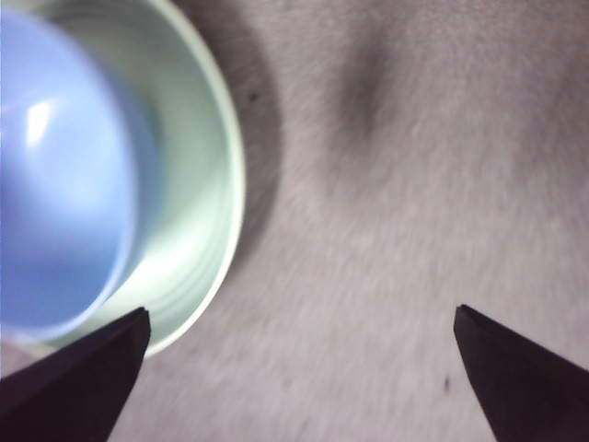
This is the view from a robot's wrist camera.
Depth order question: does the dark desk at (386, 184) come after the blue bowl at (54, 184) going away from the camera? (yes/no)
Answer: No
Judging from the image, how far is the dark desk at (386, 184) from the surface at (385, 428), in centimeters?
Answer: 12.6 centimeters
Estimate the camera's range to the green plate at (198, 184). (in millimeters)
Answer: 217 millimeters
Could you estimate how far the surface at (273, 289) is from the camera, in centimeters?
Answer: 21.7 centimeters
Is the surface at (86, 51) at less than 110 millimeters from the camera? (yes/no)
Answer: No
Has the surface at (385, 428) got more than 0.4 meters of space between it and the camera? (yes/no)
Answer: No
